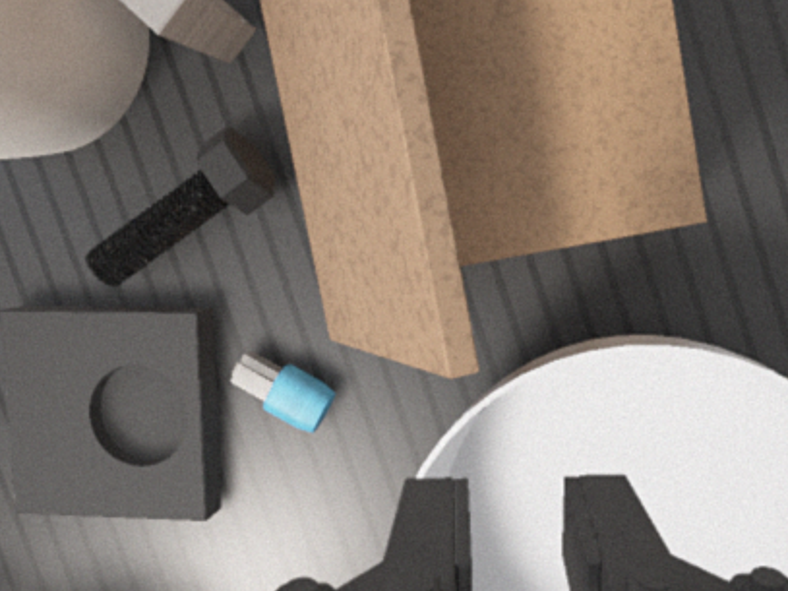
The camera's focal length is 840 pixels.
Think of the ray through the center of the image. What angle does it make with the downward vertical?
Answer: 14°.
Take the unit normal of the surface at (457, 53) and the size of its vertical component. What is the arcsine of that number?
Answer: 90°.
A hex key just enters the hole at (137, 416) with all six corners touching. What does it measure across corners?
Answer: 1.5 inches.
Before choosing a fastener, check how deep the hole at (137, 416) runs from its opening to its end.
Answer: 0.3 inches.
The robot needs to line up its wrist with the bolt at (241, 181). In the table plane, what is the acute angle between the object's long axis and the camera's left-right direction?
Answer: 34°.
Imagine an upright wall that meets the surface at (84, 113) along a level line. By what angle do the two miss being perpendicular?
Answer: 84°.
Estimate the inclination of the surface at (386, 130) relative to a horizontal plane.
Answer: 62°.
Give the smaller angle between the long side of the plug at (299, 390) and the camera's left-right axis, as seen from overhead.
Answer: 28°.
